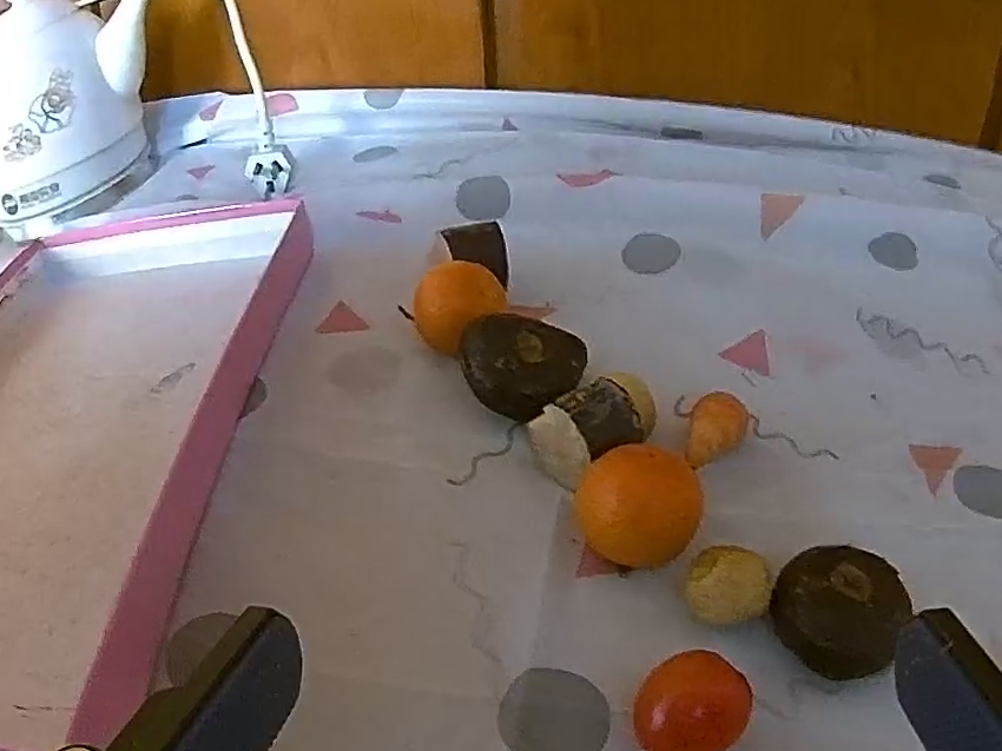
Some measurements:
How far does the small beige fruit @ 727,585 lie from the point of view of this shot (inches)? About 7.8 in
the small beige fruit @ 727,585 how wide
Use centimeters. About 2.6 cm
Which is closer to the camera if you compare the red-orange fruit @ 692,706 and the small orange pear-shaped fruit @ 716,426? The red-orange fruit
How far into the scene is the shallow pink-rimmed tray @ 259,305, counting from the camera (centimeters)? About 28.1 cm
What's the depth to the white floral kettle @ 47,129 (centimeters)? About 37.3 cm
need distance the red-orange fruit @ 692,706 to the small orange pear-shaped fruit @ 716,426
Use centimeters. About 10.7 cm
